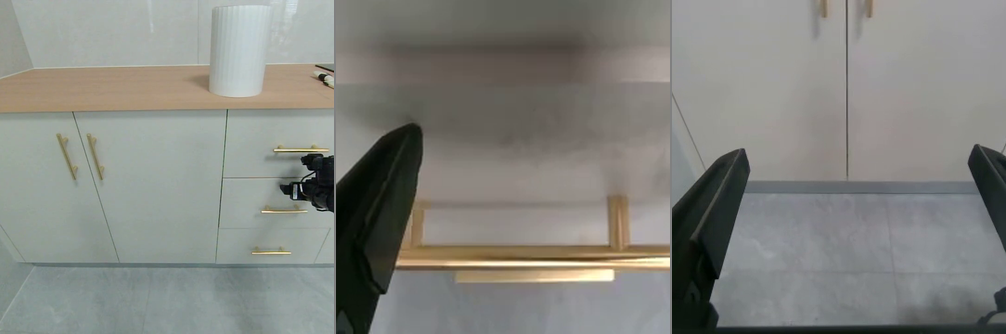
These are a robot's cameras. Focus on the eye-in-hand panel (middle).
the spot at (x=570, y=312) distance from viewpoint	61.8 centimetres.
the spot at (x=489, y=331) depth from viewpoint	63.1 centimetres.
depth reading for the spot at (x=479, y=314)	64.2 centimetres.
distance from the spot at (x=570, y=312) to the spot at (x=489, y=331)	11.8 centimetres.
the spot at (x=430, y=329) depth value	64.1 centimetres.
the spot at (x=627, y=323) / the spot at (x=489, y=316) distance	19.7 centimetres.
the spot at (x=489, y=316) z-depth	63.9 centimetres.
